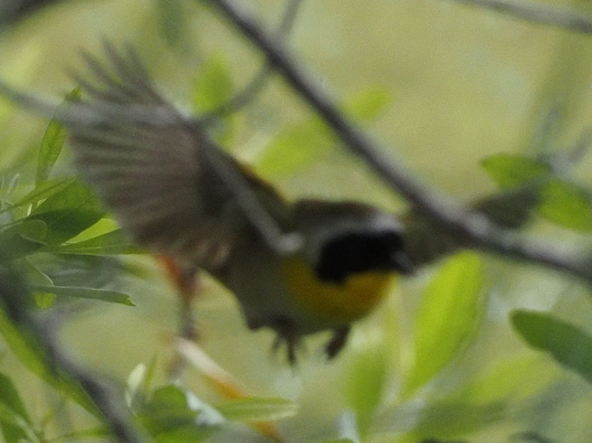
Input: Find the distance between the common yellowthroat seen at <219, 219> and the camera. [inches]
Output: 10.0
